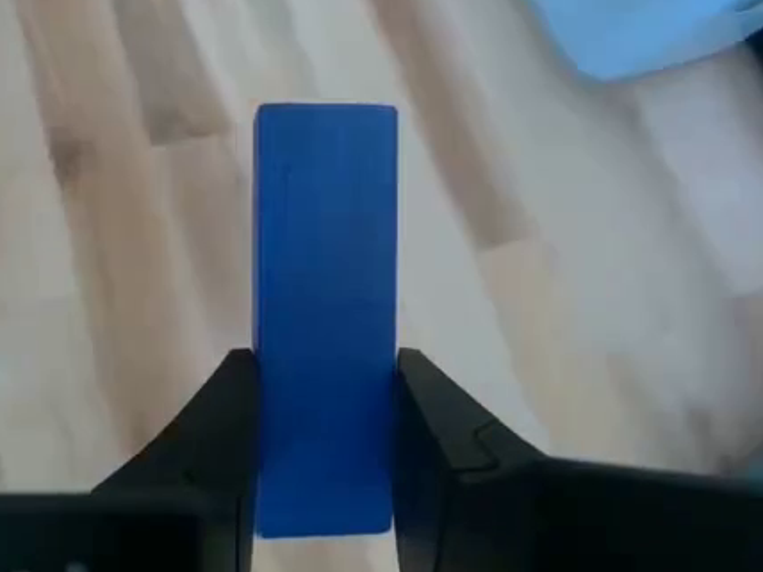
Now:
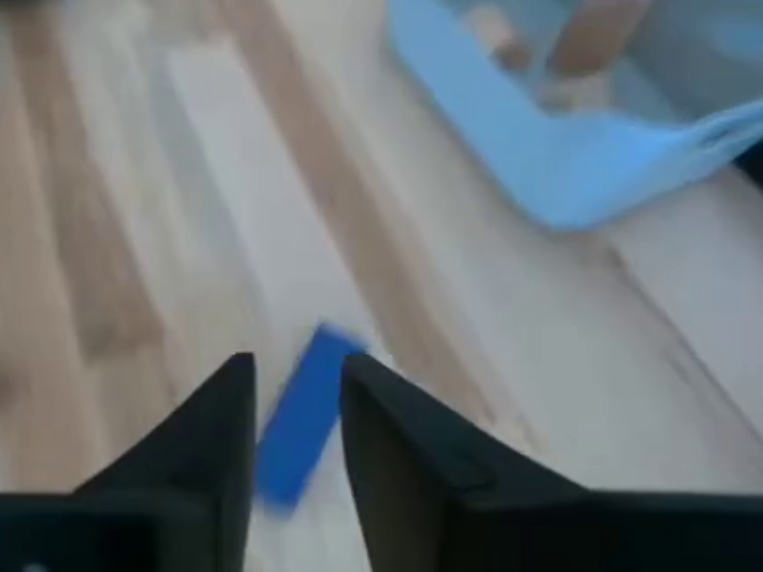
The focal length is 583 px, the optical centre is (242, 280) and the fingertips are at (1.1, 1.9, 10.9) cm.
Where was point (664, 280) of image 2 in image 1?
[677, 141]
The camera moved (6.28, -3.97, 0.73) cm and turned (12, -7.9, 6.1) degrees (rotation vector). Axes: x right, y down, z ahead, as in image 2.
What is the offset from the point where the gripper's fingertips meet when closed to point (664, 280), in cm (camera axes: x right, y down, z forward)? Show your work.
Same point in image 1: (677, 141)
Lens distortion: small
Without the rotation = (677, 141) rotated by (-12, 7.9, -6.1) degrees = (783, 204)
Parallax in x = 783 - 664 = 119 px
Pixels from centre = 783 - 242 = 541 px
Depth = (focal length * move right - pixels from centre * move ahead) / parallax = (583 * 6.28 - 541 * 0.73) / 119 = (3661.24 - 394.93) / 119 = 3266.31 / 119 = 27.4 cm
Right of the camera ~ 20.1 cm
Down from the camera ~ 0.0 cm
Offset = (right, down, depth) - fingertips = (20.1, 0.0, 27.4) - (1.1, 1.9, 10.9) = (19.0, -1.9, 16.5) cm
Between the fingers? no
